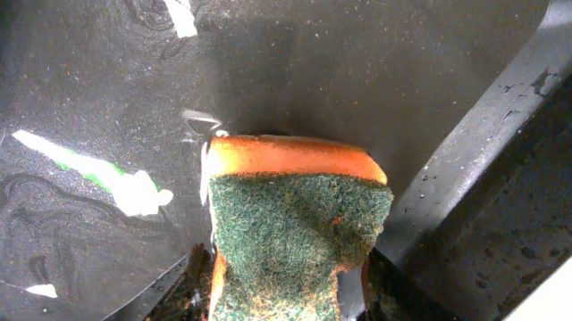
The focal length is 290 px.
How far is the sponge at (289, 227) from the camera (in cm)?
8.2
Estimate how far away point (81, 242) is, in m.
0.11
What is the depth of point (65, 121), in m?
0.09
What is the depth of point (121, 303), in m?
0.12
